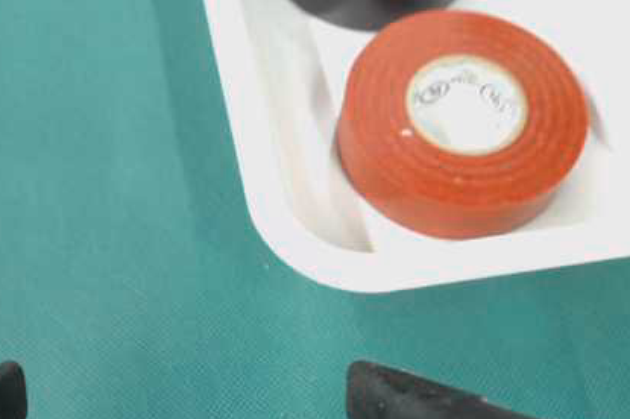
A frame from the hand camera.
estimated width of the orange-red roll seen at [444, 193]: 0.071 m
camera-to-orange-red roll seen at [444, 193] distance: 0.290 m
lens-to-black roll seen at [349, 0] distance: 0.327 m
